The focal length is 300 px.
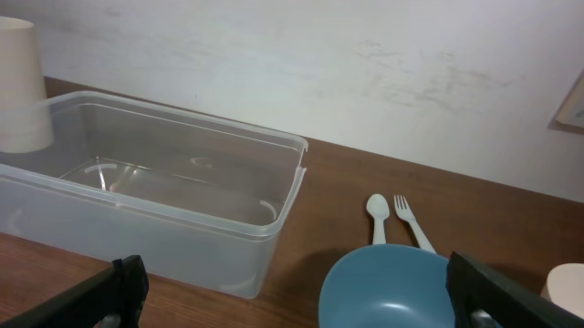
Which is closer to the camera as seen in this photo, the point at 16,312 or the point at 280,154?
the point at 16,312

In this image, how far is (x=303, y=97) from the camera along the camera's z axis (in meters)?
0.605

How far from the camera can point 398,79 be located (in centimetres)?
55.2

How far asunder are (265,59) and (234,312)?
0.470 m

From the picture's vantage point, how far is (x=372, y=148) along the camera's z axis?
622 mm

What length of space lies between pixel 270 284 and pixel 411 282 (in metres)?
0.135

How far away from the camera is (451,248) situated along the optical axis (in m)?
0.385

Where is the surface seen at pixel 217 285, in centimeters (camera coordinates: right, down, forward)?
(-6.6, 11.3, 27.0)

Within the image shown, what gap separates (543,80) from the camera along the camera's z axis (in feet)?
1.652

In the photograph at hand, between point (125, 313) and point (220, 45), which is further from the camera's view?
point (220, 45)

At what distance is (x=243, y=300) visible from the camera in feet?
0.896

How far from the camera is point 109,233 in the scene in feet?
0.849

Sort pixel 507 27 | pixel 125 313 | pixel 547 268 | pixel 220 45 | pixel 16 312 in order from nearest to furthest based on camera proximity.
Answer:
1. pixel 125 313
2. pixel 16 312
3. pixel 547 268
4. pixel 507 27
5. pixel 220 45

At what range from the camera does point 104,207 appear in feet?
0.779

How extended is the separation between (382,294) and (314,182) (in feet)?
0.722

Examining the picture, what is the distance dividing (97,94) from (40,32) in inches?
17.65

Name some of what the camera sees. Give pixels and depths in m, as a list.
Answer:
- blue bowl (388,287): 0.282 m

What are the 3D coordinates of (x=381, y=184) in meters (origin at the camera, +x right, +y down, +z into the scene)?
(0.157, 0.037, 0.504)
